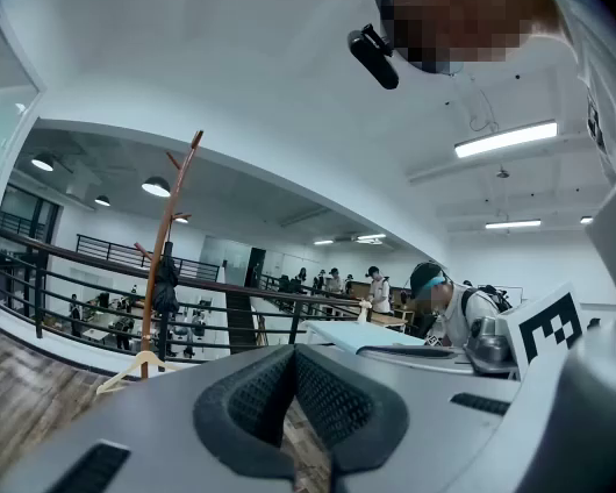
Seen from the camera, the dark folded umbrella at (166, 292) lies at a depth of 60.5cm.
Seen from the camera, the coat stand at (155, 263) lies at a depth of 59.9cm.
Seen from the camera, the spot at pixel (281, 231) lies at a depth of 771.0cm.
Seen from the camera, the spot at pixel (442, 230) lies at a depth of 480.8cm.
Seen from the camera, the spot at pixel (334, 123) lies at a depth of 250.3cm.
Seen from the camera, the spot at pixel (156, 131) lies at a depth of 123.7cm.
